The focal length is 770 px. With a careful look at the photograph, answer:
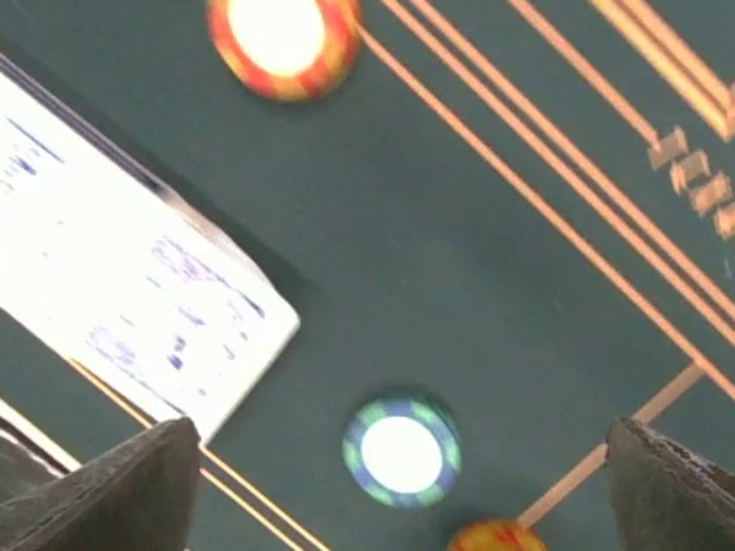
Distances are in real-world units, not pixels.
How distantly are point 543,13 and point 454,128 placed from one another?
1.72 inches

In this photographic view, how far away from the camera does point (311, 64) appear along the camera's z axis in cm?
24.0

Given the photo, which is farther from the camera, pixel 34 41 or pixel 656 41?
pixel 34 41

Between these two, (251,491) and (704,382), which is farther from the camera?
(251,491)

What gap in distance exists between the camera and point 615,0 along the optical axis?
9.37 inches

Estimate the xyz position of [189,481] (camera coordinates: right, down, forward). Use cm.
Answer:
(-3.3, 3.8, 14.2)

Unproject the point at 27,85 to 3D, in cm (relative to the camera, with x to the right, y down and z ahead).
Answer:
(-10.7, -6.0, 25.4)

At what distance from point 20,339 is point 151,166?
3.33 inches

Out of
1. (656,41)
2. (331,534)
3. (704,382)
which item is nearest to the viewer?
(656,41)

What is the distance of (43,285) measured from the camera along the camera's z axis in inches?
10.33

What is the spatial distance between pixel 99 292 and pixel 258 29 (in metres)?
0.100

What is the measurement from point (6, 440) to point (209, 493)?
8.1 cm

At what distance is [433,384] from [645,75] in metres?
0.123

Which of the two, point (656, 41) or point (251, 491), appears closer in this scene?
point (656, 41)

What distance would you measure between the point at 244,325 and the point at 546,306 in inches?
4.02

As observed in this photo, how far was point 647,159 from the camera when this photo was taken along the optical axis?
24.6 cm

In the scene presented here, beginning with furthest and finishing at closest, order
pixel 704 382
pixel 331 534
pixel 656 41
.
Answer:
1. pixel 331 534
2. pixel 704 382
3. pixel 656 41

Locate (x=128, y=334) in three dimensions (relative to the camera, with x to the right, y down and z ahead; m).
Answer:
(-0.081, 0.020, 0.263)

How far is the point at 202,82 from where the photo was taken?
260mm

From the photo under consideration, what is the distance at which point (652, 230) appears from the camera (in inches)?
9.87

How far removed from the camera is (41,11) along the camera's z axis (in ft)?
0.857

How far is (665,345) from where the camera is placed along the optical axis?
25.8 cm

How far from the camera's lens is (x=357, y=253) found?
0.265m
